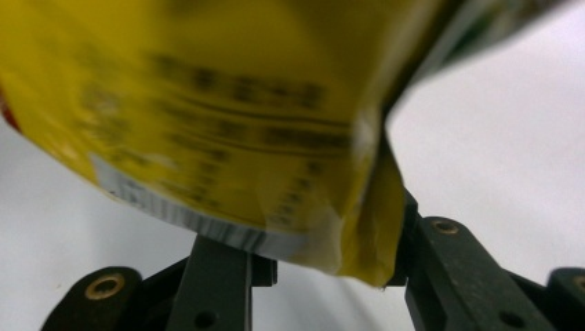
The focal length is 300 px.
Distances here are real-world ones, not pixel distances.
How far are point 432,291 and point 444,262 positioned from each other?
1.1 centimetres

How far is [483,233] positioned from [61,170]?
239mm

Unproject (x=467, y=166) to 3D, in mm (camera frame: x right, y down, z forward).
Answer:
(95, 1, 162)

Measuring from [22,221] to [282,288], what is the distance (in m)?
0.15

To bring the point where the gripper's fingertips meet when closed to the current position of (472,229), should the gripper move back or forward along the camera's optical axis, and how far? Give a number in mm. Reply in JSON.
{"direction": "forward", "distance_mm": 26}

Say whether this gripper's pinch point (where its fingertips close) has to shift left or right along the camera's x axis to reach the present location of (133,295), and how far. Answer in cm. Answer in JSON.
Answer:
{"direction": "left", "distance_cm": 3.9}

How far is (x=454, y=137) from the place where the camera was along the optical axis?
0.18m

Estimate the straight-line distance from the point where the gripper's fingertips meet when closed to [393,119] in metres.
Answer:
0.10

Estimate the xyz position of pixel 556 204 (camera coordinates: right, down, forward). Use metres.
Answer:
(0.127, 0.019, 0.142)

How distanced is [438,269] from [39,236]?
0.616ft

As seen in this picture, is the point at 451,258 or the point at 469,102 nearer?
the point at 451,258

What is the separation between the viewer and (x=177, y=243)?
146 mm

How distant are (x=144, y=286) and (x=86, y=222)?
12.4 cm

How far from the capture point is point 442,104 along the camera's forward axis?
198mm

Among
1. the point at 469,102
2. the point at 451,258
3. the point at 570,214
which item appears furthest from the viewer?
the point at 469,102

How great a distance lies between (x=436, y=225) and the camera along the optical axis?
2.91 inches

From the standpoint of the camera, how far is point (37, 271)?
14.3 centimetres

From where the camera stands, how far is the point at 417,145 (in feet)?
0.58

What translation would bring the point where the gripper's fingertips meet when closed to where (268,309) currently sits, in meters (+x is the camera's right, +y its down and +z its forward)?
(-0.019, 0.053, 0.010)

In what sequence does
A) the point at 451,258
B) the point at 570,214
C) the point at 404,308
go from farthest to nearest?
the point at 570,214 → the point at 404,308 → the point at 451,258

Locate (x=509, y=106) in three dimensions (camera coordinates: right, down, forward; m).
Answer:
(0.140, -0.037, 0.191)

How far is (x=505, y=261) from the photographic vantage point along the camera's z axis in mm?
127

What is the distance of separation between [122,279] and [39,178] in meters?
0.17

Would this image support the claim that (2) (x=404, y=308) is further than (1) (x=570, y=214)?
No

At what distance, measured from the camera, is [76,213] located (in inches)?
6.42

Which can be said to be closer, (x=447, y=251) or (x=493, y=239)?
(x=447, y=251)

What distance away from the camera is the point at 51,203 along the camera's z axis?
169 mm
